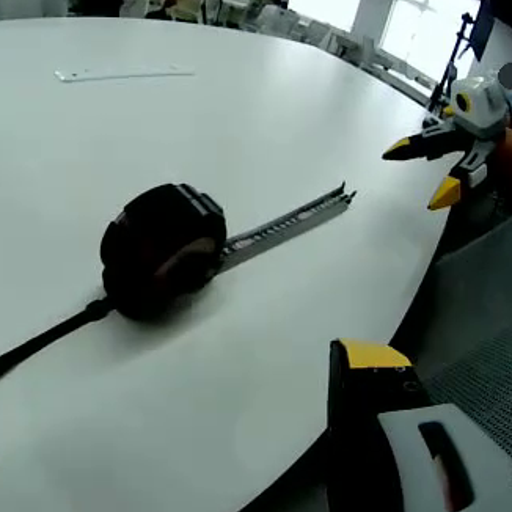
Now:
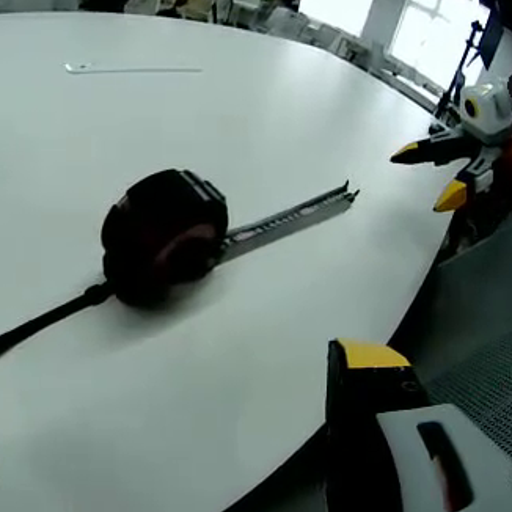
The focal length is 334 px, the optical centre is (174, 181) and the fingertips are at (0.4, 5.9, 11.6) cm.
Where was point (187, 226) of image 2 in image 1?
[186, 241]
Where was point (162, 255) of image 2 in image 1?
[162, 269]
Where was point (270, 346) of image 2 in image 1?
[272, 352]
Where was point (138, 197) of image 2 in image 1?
[136, 213]
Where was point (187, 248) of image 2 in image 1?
[187, 262]
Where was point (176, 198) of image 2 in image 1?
[175, 214]
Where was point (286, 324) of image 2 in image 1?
[287, 329]
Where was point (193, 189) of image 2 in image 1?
[191, 203]
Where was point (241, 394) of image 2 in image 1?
[244, 402]
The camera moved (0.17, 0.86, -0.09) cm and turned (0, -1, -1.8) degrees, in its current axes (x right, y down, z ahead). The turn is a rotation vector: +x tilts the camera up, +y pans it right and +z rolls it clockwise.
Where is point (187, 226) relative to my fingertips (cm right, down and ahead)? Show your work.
Same point in image 1: (186, 241)
Lens distortion: small
Without the rotation = (186, 241) rotated by (0, 1, 1.8) degrees = (190, 241)
Parallax in y = 241 - 226 = 15 px
Pixels from centre = 241 - 181 = 60 px
Depth = (focal length × move down - pixels from centre × move ahead) / parallax = (334 × 0.86 - 60 × (-0.09)) / 15 = (287.24 - (-5.4)) / 15 = 292.64 / 15 = 19.5 cm
Right of the camera = (x - centre x) × depth / focal length = (187 - 174) × 19.5 / 334 = 0.8 cm
Down from the camera = (y - centre y) × depth / focal length = (226 - 181) × 19.5 / 334 = 2.6 cm
Offset = (right, down, depth) - fingertips = (0.8, 2.6, 19.5) - (0.4, 5.9, 11.6) = (0.4, -3.3, 7.9) cm
If I closed now, would that point be between the fingertips? no
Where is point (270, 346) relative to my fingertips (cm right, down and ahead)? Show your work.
Same point in image 1: (272, 352)
Lens distortion: too large to triangulate
Estimated depth ≈ 21.6 cm
Right of the camera ≈ 7.0 cm
Down from the camera ≈ 12.1 cm
Offset = (right, down, depth) - fingertips = (7.0, 12.1, 21.6) - (0.4, 5.9, 11.6) = (6.6, 6.2, 10.0) cm
If I closed now, would that point be between the fingertips? no
